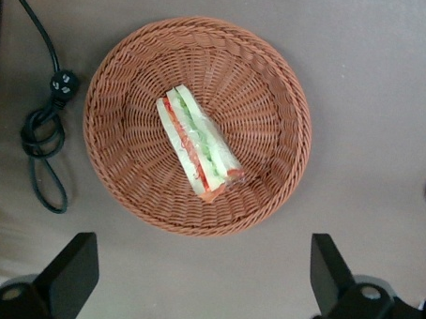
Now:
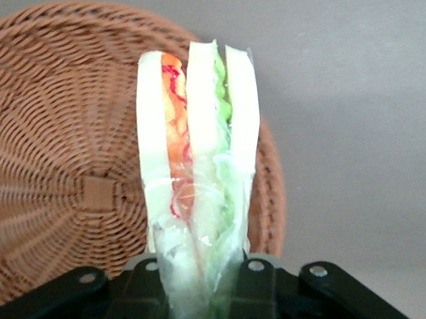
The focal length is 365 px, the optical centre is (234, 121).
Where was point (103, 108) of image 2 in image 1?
[213, 78]
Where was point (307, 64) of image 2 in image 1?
[341, 84]
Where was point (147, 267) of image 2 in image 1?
on the gripper
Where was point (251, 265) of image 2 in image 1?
on the gripper
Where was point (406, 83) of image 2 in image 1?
[394, 111]
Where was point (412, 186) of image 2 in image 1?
[375, 168]
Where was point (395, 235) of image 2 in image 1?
[356, 191]
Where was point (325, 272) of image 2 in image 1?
on the gripper
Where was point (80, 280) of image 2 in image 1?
on the gripper
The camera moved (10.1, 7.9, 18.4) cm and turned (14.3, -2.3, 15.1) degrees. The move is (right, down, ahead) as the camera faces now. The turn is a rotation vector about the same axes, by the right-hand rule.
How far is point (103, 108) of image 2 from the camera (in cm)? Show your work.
In image 1: (213, 78)
Lens distortion: small
With the camera's turn undone = (213, 78) rotated by (-14.3, 2.3, -15.1) degrees = (229, 174)
Parallax in x = 229 - 103 = 126 px
Pixels from centre = 229 - 234 = -5 px
Depth = (focal length × move right - pixels from centre × move ahead) / parallax = (365 × 10.1 - (-5) × 18.4) / 126 = (3686.5 - (-92)) / 126 = 3778.5 / 126 = 30.0 cm
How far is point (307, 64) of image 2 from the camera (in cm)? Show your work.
In image 1: (341, 84)
Lens distortion: small
With the camera's turn undone = (341, 84) rotated by (-14.3, 2.3, -15.1) degrees = (355, 146)
Parallax in y = 146 - 64 = 82 px
Pixels from centre = 146 - 121 = 25 px
Depth = (focal length × move down - pixels from centre × move ahead) / parallax = (365 × 7.9 - 25 × 18.4) / 82 = (2883.5 - 460) / 82 = 2423.5 / 82 = 29.6 cm
